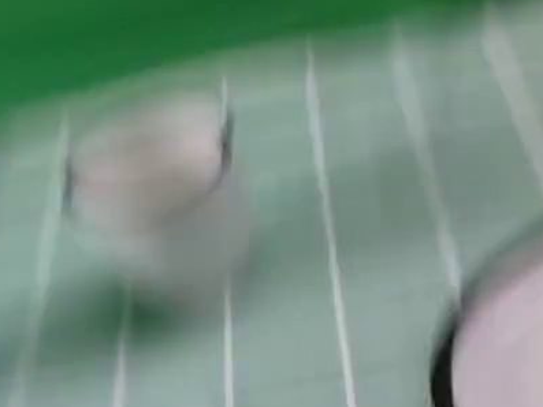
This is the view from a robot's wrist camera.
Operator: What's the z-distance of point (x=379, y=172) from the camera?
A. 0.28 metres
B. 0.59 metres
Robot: B
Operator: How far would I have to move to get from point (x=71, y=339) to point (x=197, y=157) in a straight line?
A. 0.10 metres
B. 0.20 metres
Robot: A
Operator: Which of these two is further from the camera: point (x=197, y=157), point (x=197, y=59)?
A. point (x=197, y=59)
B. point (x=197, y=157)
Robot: A
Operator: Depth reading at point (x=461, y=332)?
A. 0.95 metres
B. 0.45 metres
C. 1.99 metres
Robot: B
